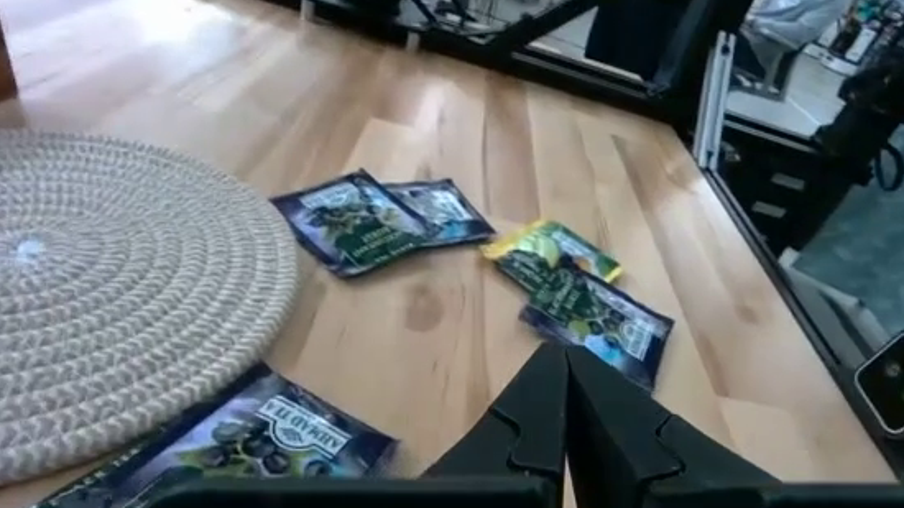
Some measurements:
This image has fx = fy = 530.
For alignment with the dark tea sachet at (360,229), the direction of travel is left.
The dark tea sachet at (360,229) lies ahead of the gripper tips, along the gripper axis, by one hundred seventy-eight millimetres.
